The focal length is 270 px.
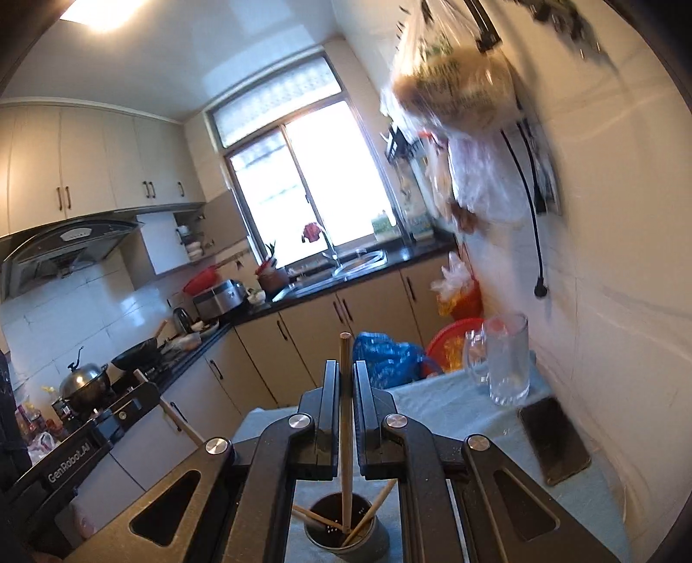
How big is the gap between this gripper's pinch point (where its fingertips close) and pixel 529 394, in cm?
44.2

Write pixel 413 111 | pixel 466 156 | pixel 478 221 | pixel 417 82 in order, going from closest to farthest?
1. pixel 417 82
2. pixel 413 111
3. pixel 466 156
4. pixel 478 221

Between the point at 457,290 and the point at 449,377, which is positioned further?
the point at 457,290

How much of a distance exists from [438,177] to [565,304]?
569mm

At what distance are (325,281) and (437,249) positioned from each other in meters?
0.688

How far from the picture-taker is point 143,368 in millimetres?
1088

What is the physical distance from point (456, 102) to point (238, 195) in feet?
6.662

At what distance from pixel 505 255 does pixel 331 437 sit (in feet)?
2.748

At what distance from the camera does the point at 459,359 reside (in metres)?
0.840

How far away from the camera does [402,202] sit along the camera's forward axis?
65.84 inches

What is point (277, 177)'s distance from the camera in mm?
1955

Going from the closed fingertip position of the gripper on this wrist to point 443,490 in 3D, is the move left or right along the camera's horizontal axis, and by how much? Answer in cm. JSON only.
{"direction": "right", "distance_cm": 2.3}

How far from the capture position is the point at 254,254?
2.043 m

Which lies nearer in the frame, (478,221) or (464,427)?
(464,427)

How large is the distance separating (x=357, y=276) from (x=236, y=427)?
1.123 meters

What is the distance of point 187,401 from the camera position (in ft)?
3.516

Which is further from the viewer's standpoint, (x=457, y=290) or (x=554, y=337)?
(x=457, y=290)

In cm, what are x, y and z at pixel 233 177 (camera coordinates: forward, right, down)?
(195.2, -91.1, -102.8)

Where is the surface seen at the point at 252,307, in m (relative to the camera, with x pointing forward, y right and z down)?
(1.696, -0.587, 0.053)

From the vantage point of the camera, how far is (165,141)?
1493 mm

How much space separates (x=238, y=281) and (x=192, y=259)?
1.407 feet

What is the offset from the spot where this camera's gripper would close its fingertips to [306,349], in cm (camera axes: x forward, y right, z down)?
(148.9, -21.4, 27.5)

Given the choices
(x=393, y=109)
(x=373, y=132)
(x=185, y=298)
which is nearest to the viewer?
(x=393, y=109)

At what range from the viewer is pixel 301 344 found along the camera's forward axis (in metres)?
1.610

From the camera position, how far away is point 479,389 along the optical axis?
453 millimetres

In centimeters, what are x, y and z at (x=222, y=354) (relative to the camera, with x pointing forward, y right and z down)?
(144.7, -70.9, 33.1)

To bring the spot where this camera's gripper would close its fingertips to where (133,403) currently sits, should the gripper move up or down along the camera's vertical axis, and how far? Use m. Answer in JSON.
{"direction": "down", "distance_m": 0.031}
